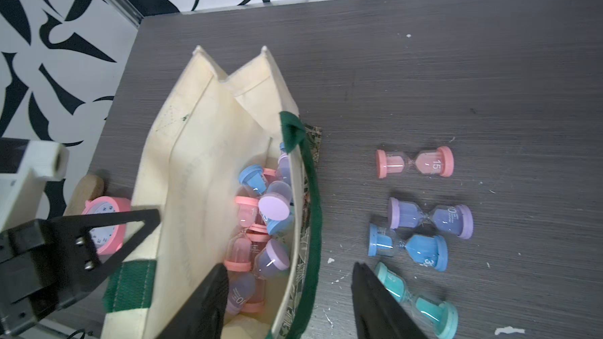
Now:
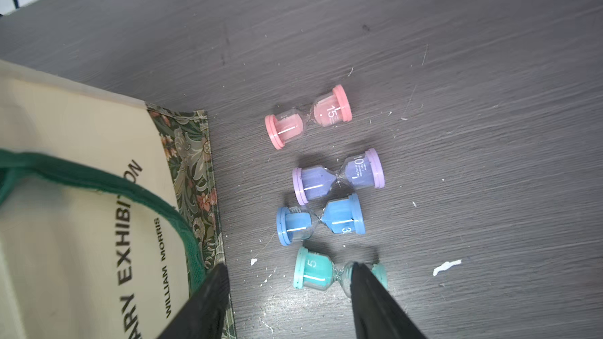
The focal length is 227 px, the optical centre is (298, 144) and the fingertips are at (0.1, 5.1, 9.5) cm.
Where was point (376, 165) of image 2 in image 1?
[468, 219]
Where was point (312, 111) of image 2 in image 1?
[416, 159]
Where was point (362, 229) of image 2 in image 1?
[444, 267]
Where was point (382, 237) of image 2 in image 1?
[452, 282]
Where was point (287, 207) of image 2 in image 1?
[376, 226]
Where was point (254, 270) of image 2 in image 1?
[329, 268]
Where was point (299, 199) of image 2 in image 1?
[393, 222]
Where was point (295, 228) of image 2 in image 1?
[384, 245]
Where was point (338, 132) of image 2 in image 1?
[430, 182]
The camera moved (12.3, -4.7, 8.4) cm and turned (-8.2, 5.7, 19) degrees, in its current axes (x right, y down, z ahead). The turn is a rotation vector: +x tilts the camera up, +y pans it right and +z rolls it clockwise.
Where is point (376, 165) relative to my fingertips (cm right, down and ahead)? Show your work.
Match in image 1: (468, 219)
Lens distortion: small
Corrected for the turn = (468, 219) rotated by (8.2, -5.7, -19) degrees = (441, 131)
Parallax in x = 441 - 376 = 65 px
Pixels from centre = 441 - 298 = 143 px
Depth = (focal length · move right - pixels from centre · move ahead) / parallax = (227 · 12.3 - 143 · 8.4) / 65 = (2792.1 - 1201.2) / 65 = 1590.9 / 65 = 24.5 cm
Right of the camera = (x - centre x) · depth / focal length = (376 - 298) · 24.5 / 227 = 8.4 cm
Down from the camera = (y - centre y) · depth / focal length = (165 - 144) · 24.5 / 227 = 2.3 cm
Offset = (right, down, depth) - fingertips = (8.4, 2.3, 24.5) - (0.1, 5.1, 9.5) = (8.3, -2.8, 15.0) cm
If I closed now, would that point be between the fingertips? no
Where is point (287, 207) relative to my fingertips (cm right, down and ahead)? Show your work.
Match in image 1: (376, 226)
Lens distortion: small
Corrected for the turn = (376, 226) rotated by (8.2, -5.7, -19) degrees = (365, 165)
Parallax in x = 365 - 287 = 78 px
Pixels from centre = 365 - 298 = 67 px
Depth = (focal length · move right - pixels from centre · move ahead) / parallax = (227 · 12.3 - 67 · 8.4) / 78 = (2792.1 - 562.8) / 78 = 2229.3 / 78 = 28.6 cm
Right of the camera ≈ -1.4 cm
Down from the camera ≈ 7.4 cm
Offset = (right, down, depth) - fingertips = (-1.4, 7.4, 28.6) - (0.1, 5.1, 9.5) = (-1.5, 2.3, 19.1) cm
If I closed now, would that point be between the fingertips? no
